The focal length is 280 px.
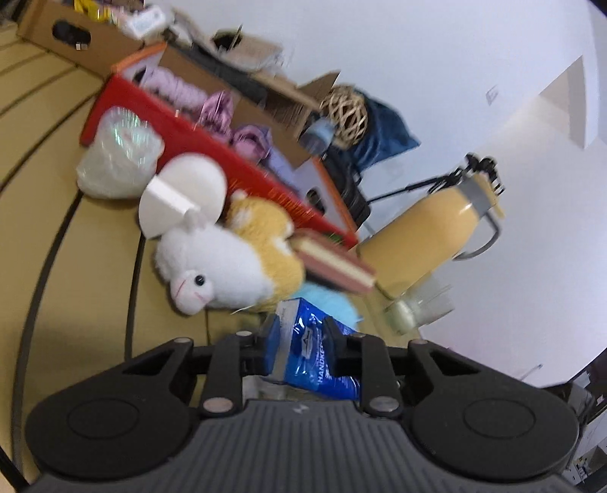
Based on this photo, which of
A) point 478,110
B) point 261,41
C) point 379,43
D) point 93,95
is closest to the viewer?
point 93,95

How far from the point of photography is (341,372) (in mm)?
98

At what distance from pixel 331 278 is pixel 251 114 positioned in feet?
0.994

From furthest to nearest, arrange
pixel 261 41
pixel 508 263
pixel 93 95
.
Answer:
pixel 508 263
pixel 261 41
pixel 93 95

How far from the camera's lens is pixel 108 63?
0.232 meters

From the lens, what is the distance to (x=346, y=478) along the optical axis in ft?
0.124

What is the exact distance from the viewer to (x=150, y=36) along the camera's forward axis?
24.8 cm

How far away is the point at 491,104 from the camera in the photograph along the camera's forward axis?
1.044m

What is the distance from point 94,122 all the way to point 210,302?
0.574 ft

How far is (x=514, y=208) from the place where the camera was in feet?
5.375

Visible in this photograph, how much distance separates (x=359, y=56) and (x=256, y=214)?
92.6 cm

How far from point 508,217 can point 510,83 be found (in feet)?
3.448

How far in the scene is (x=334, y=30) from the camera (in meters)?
0.731

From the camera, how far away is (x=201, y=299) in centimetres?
16.8

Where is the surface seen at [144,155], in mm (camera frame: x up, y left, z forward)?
(64, 104, 158)

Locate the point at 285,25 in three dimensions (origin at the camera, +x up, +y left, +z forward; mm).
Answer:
(728, 55, 691)

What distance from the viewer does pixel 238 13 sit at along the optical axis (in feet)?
2.049

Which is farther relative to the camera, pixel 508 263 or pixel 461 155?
pixel 508 263

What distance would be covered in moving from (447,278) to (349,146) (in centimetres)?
157.4

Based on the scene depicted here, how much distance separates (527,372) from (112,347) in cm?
230.4

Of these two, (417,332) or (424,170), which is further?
(424,170)

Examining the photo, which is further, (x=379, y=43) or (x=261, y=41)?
(x=379, y=43)

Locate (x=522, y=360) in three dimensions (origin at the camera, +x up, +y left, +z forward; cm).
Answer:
(-77.6, -158.8, 147.1)
